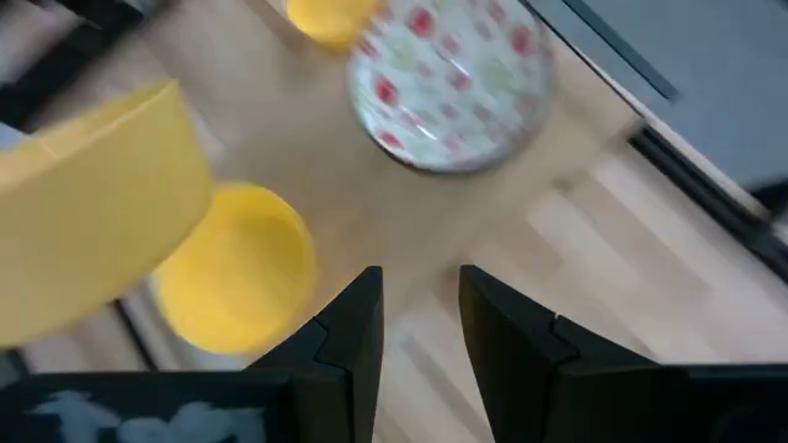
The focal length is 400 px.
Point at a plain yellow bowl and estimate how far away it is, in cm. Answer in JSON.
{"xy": [237, 276], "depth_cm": 31.0}
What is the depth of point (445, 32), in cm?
27.2
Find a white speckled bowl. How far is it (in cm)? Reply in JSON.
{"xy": [450, 71], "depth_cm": 28.4}
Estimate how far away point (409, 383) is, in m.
0.432
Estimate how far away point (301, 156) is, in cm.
33.7
